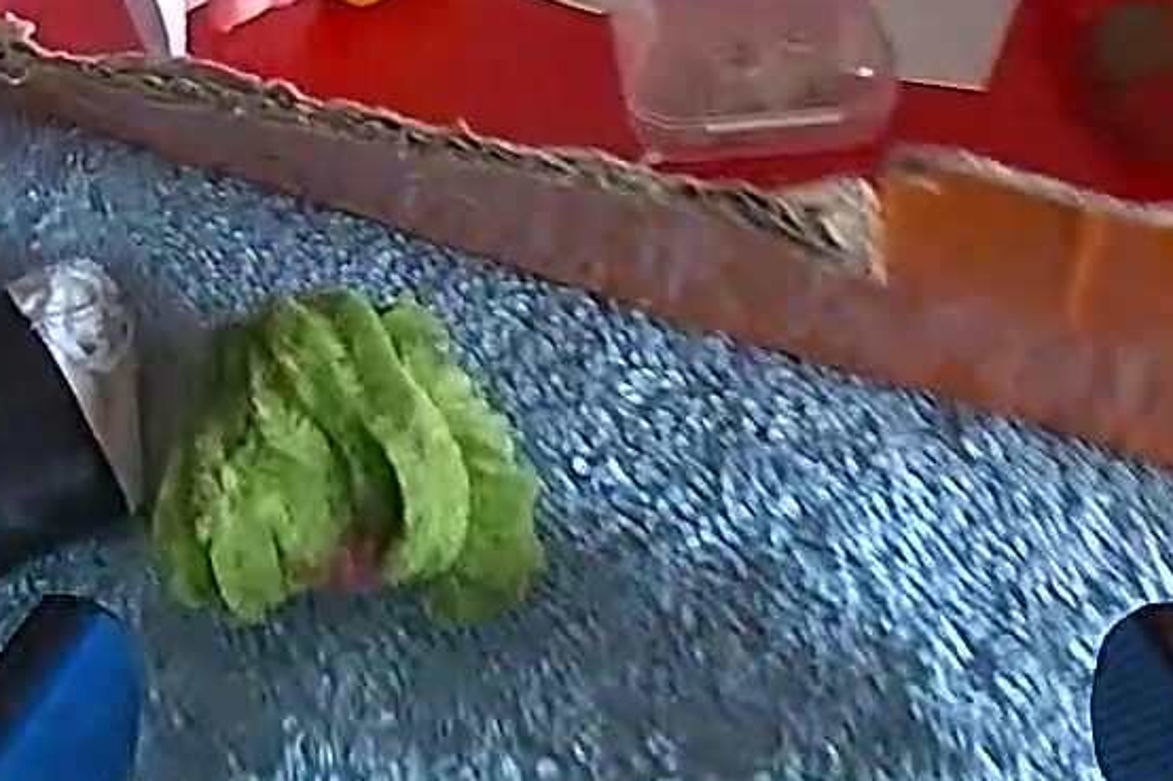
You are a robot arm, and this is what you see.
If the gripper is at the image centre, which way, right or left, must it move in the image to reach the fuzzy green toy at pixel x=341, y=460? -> left
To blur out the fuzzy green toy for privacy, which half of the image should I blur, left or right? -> left
